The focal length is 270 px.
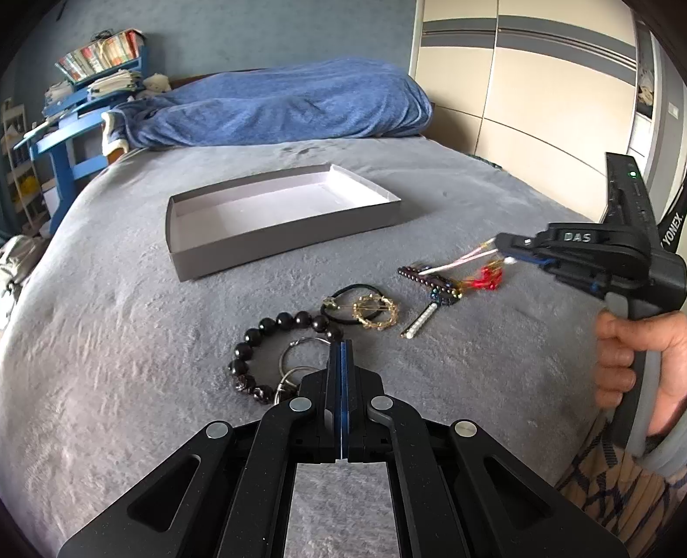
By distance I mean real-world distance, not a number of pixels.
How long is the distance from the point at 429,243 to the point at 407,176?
30.2 cm

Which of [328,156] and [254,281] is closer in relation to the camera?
[254,281]

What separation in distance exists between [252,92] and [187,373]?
118.8cm

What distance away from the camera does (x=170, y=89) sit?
1.039 m

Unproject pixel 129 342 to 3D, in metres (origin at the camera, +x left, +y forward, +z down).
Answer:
(0.190, 0.177, 0.055)

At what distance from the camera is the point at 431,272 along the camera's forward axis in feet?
0.912

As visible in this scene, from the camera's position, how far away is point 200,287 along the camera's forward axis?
0.242 meters

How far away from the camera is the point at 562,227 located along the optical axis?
12.9 cm

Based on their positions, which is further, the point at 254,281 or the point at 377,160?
the point at 377,160

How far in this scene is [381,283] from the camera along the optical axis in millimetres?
265

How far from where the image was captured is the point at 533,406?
156 millimetres

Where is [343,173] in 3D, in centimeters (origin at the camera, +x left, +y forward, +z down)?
(-0.1, 44.7, -18.5)

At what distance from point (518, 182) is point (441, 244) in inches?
22.65

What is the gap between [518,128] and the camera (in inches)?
41.38

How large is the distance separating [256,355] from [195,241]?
0.198 metres

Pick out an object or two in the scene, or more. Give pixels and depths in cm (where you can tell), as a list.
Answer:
- white pearl bar [420, 322]: 22.3 cm
- small dark bead bracelet [422, 280]
- black bead bracelet [255, 337]
- pink cord bracelet [455, 263]
- gold ring bracelet [375, 312]
- black hair tie [342, 298]

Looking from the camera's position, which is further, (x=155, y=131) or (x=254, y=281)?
(x=155, y=131)

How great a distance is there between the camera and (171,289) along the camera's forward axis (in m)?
0.235
